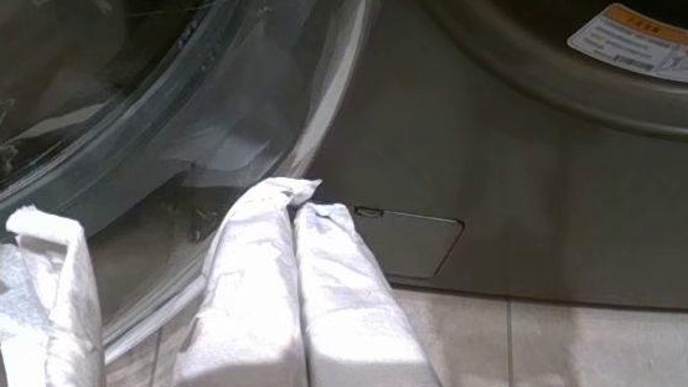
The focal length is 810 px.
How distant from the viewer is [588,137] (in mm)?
592

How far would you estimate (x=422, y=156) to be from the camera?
62.2 centimetres

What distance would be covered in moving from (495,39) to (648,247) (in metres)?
0.29

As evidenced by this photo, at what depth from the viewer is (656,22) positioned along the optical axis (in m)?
0.55

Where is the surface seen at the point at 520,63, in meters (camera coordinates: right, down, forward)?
(0.107, -0.081, 0.548)

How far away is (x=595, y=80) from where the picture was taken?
574mm

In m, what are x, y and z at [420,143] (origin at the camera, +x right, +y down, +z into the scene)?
(0.051, -0.035, 0.608)

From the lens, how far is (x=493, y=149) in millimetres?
609

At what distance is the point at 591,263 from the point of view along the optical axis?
2.460 ft

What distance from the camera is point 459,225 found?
0.70 m

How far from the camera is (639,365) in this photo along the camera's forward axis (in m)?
0.81

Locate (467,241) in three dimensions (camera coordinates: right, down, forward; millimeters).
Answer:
(101, 42, 718)

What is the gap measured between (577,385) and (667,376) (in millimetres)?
90

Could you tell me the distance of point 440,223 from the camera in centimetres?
69.6
